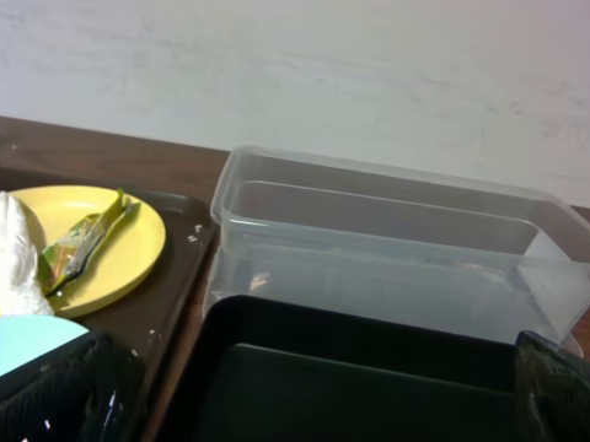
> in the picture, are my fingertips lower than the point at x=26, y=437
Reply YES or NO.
NO.
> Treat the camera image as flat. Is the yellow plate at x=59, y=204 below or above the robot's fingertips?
Above.
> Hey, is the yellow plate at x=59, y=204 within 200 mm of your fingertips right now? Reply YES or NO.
NO.
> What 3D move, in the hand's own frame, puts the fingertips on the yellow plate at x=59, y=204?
Left by 252 mm / down by 81 mm / forward by 295 mm.
